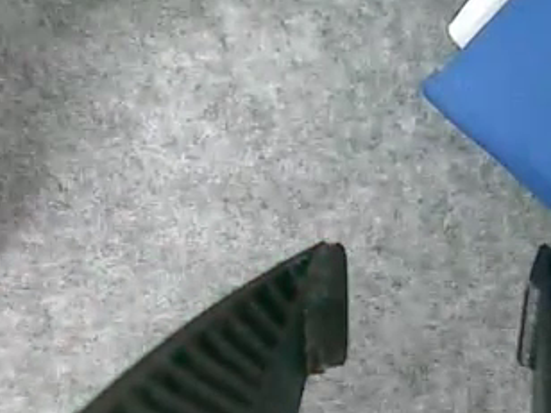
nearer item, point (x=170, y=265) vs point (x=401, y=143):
point (x=401, y=143)
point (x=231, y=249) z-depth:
22.9 centimetres
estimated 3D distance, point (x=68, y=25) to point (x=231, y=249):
7.2 centimetres
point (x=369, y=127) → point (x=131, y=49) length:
6.1 centimetres
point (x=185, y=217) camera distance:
22.6 centimetres
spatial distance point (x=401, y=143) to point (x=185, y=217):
6.3 centimetres
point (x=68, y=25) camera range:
20.2 centimetres
